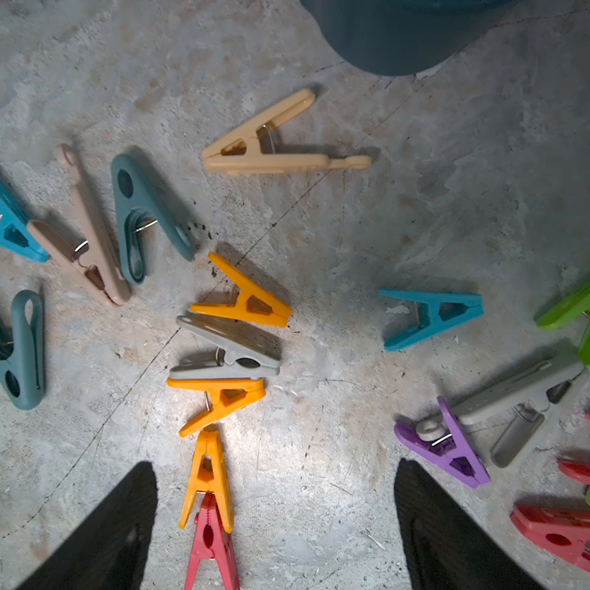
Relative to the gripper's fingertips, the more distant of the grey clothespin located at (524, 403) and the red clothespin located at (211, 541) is the grey clothespin.
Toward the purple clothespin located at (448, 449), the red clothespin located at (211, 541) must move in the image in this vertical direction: up.
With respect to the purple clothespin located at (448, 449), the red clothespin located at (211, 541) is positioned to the left in the frame.
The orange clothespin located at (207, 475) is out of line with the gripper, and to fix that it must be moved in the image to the right.
